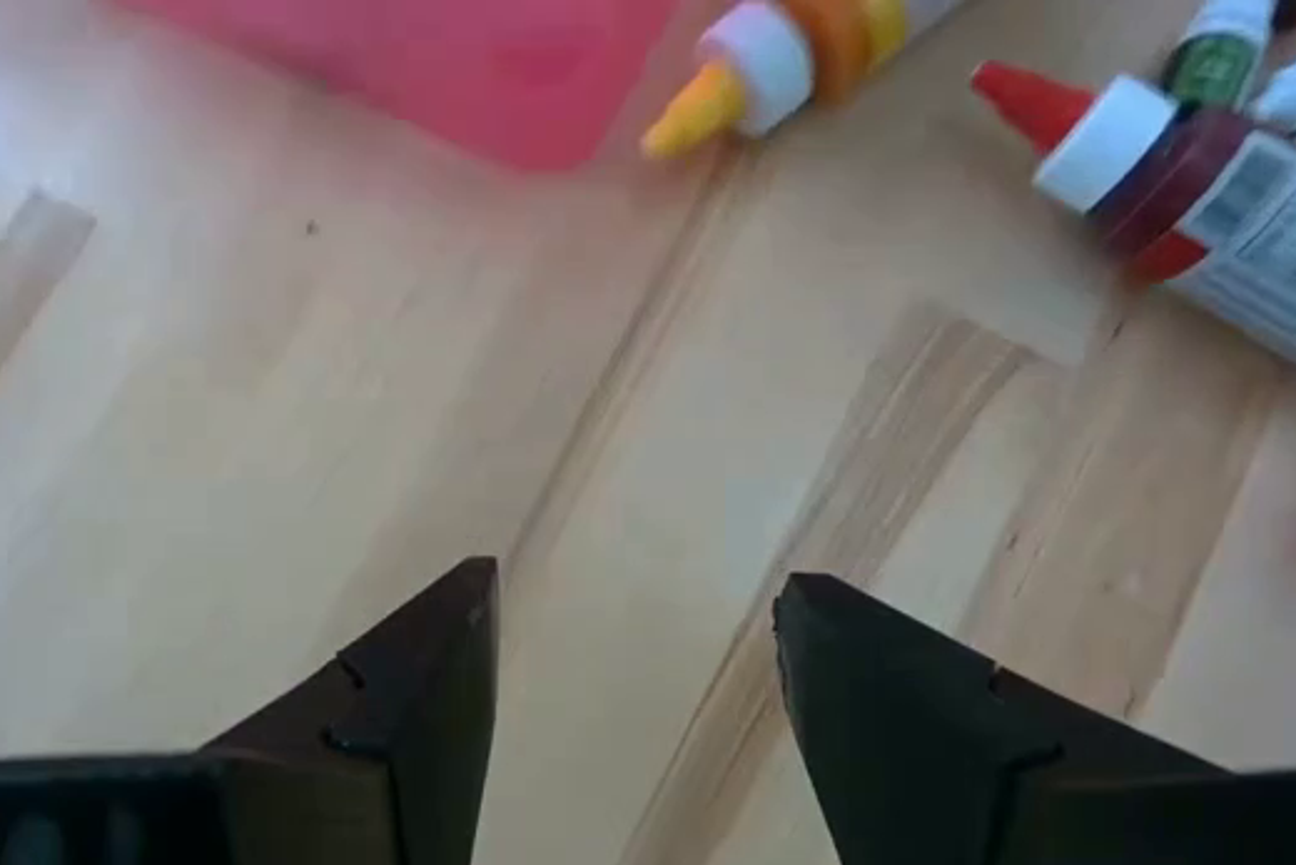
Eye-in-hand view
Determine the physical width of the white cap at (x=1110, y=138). 15 millimetres
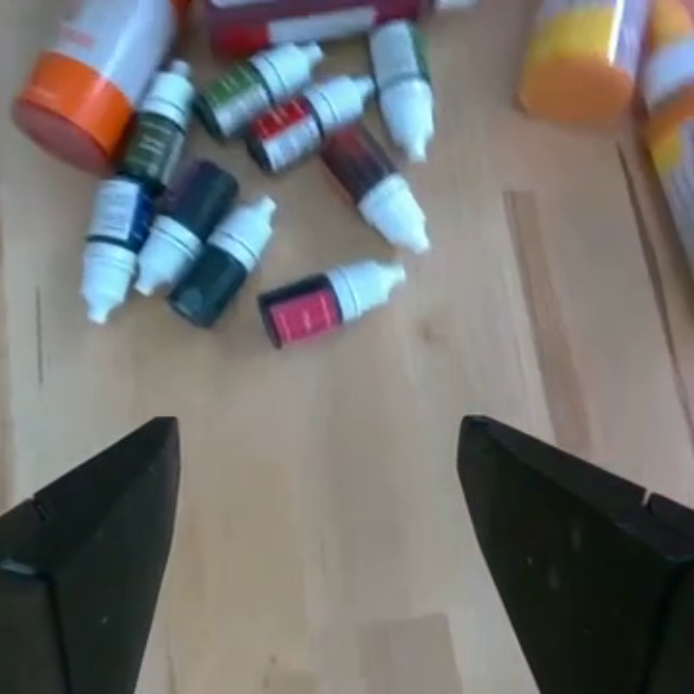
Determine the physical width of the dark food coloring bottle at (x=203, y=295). 16 millimetres
